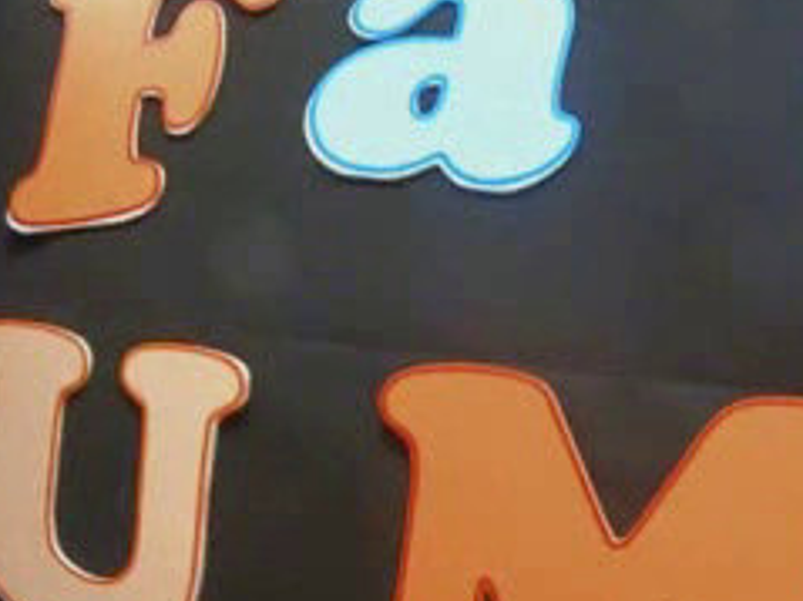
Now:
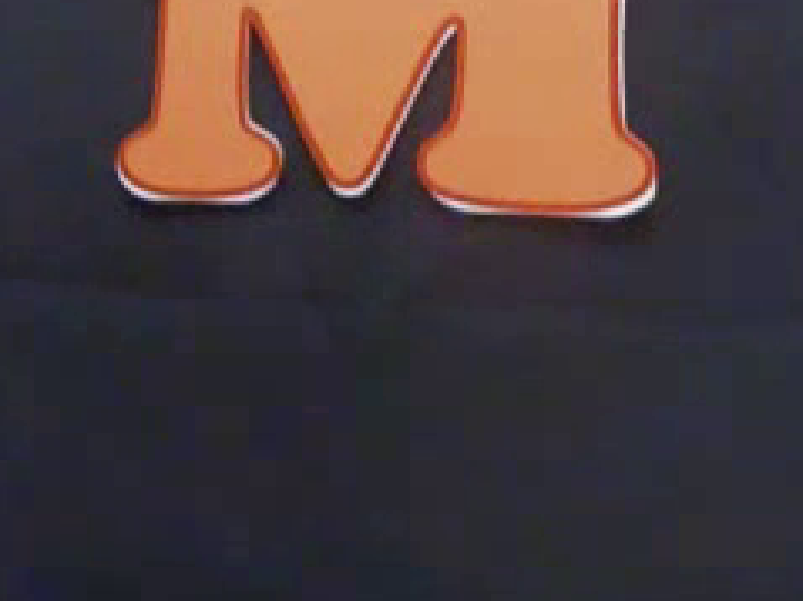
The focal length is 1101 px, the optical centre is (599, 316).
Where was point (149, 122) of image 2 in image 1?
out of view
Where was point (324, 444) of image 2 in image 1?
out of view
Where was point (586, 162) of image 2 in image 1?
out of view
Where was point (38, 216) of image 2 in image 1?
out of view
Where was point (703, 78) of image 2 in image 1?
out of view
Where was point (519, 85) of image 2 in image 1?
out of view
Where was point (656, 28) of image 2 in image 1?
out of view
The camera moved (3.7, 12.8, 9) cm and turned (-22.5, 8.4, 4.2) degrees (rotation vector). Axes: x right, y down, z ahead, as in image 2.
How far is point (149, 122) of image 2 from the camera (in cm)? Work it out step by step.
Same point in image 1: out of view, so can't triangulate
Depth by eye ≈ 66.8 cm
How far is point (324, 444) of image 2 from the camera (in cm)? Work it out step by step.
Same point in image 1: out of view, so can't triangulate
Depth by eye ≈ 73.3 cm
